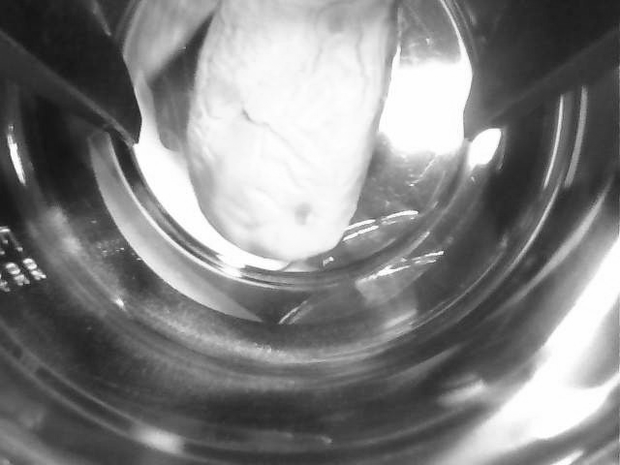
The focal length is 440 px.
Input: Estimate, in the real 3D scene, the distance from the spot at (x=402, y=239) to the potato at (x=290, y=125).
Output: Roughly 2.9 inches.
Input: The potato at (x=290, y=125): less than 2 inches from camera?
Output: No.
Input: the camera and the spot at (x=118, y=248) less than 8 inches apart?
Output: Yes.
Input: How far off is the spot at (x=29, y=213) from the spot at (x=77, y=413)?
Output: Roughly 2.4 inches.
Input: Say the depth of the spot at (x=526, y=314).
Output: Roughly 4.3 inches.
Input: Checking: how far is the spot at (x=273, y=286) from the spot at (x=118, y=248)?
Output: Roughly 2.1 inches.
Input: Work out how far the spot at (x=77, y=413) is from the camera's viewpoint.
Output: Roughly 3.6 inches.
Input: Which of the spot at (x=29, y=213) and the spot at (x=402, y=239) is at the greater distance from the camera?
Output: The spot at (x=402, y=239).
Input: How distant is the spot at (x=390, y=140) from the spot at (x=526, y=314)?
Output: Roughly 3.1 inches.
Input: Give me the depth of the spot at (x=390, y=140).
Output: Roughly 6.3 inches.
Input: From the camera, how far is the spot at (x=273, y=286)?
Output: Roughly 6.1 inches.
